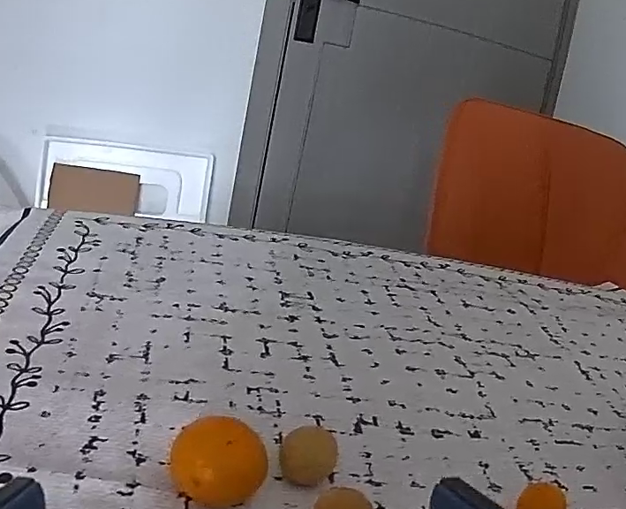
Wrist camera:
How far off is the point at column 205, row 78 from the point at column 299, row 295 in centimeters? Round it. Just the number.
134
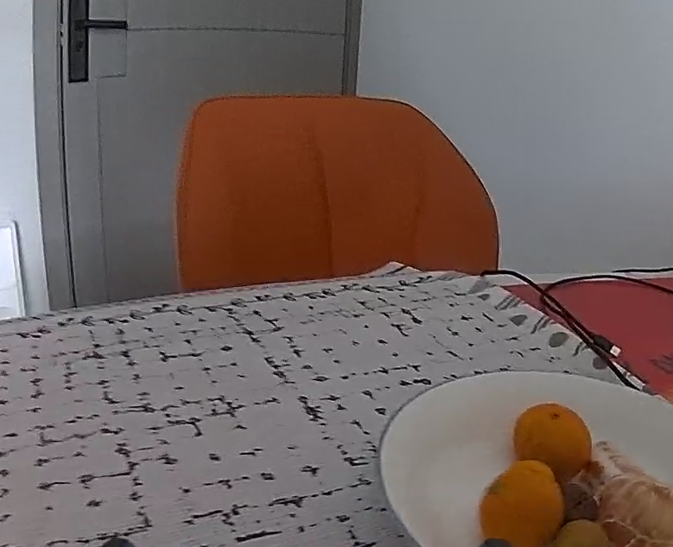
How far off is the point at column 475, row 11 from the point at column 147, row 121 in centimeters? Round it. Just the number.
86
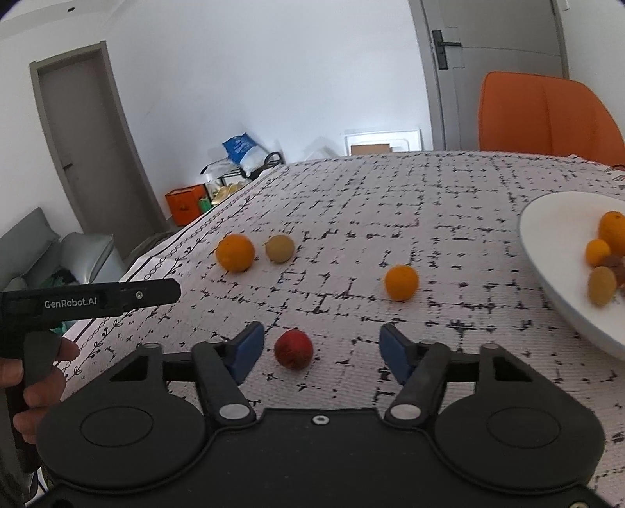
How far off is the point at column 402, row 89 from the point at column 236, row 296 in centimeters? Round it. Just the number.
160
